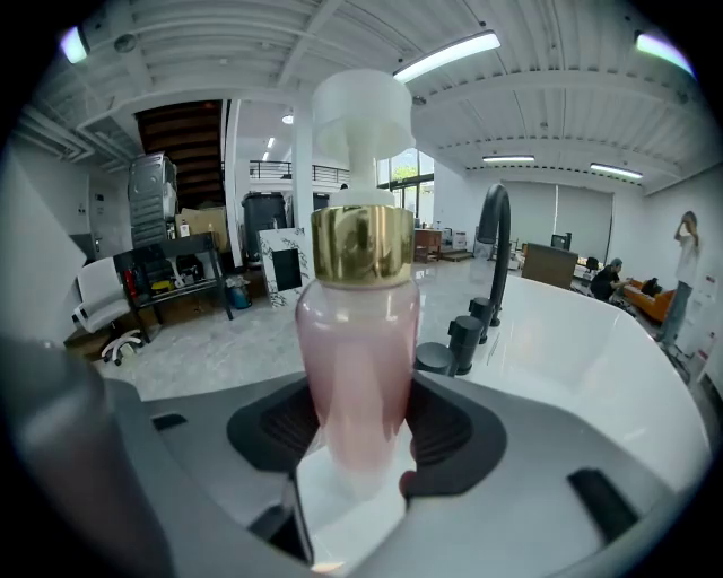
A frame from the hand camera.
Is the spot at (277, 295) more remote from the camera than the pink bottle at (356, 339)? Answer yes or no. Yes
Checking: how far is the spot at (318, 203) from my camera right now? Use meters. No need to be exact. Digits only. 2.5
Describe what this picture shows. A gripper holds a pink pump bottle with a gold collar beside a white tub with a black faucet, in a large workshop-like room with people in the background.
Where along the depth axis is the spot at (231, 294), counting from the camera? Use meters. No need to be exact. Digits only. 1.6
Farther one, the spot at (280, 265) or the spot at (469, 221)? spot at (469, 221)
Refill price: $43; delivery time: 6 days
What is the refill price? The refill price is $43.
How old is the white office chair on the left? Can't tell from the photo.
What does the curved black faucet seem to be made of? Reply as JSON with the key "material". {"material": "metal"}
